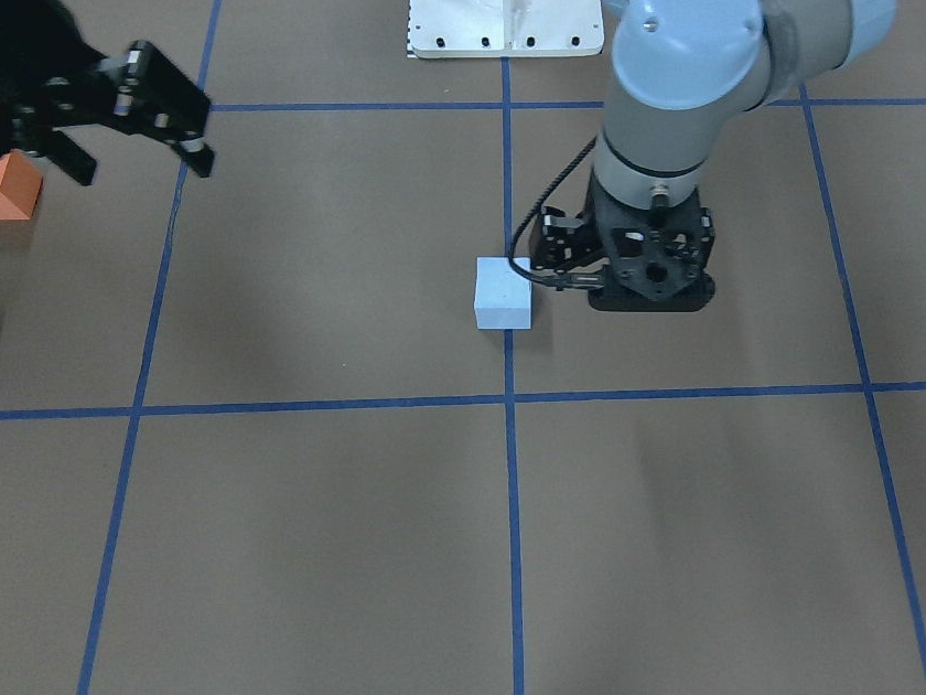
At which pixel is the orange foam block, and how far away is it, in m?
(7, 186), 0.859 m
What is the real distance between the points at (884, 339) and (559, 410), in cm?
38.8
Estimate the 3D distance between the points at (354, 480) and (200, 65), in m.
0.60
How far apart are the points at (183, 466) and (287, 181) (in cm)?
35.3
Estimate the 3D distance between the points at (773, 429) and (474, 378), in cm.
33.4
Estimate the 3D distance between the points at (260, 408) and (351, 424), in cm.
9.9
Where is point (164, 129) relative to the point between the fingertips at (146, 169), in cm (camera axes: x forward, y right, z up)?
-5.8, 4.3, 1.5
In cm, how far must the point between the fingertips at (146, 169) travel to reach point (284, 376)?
34.8
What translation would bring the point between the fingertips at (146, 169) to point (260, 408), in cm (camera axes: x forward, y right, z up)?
28.2, -3.2, -20.7
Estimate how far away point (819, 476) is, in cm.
81.4
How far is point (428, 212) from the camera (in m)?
0.93
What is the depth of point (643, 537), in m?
0.78
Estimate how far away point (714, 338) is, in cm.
87.8
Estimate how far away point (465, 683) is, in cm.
72.0
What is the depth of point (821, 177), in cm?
97.4
